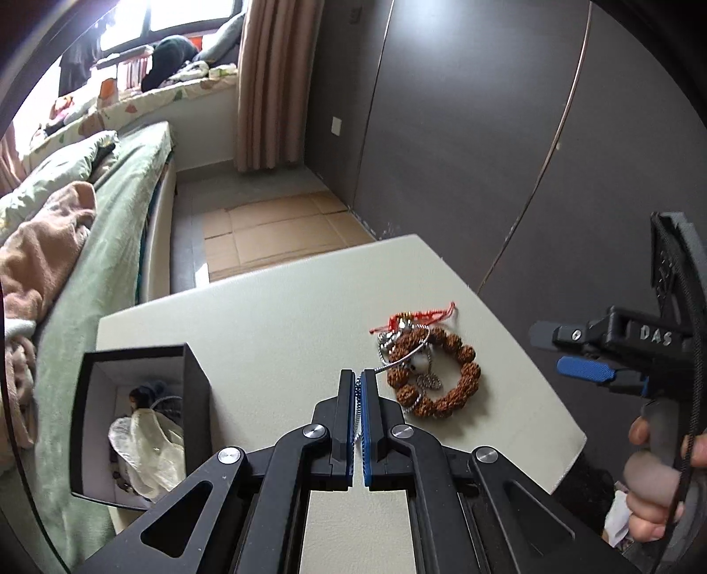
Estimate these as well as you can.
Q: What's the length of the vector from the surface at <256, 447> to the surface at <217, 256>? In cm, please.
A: 93.0
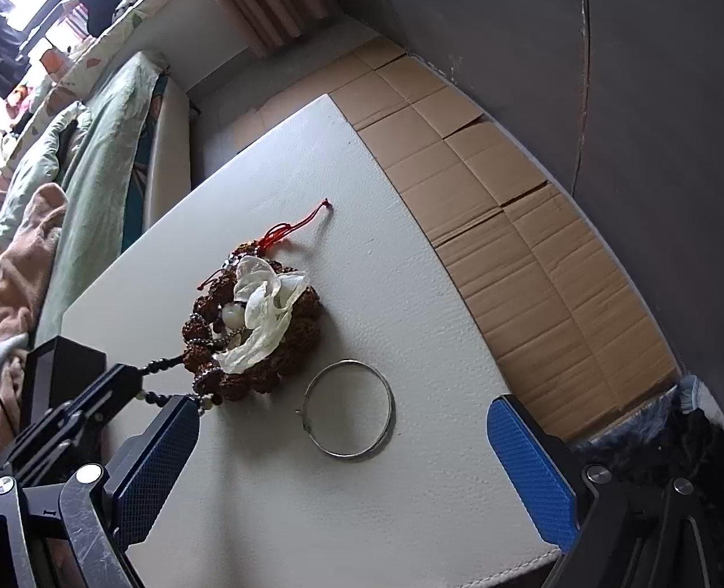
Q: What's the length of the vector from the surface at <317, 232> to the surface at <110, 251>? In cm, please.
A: 51.2
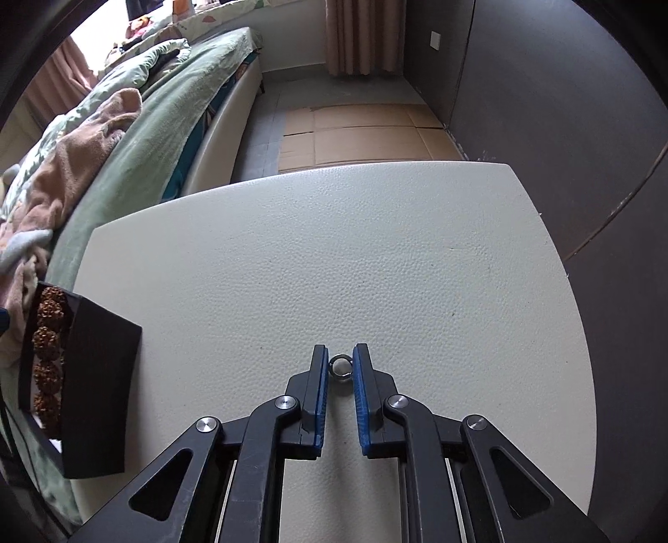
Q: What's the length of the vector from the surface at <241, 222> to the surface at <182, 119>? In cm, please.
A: 45.5
